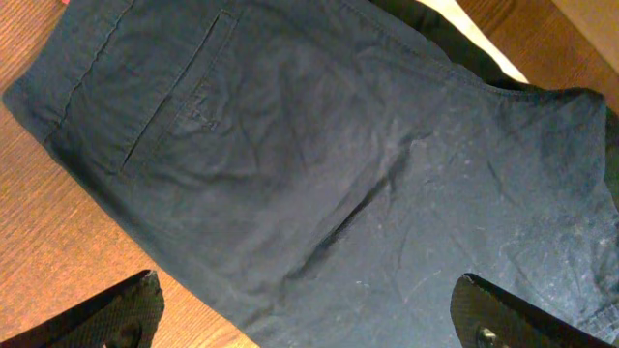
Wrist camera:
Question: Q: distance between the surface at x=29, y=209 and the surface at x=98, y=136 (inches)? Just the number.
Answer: 3.4

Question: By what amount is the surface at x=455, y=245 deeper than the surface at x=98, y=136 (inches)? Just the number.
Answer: 1.7

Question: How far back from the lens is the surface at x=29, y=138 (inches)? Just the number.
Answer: 9.9

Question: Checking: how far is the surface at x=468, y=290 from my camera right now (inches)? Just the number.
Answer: 3.4

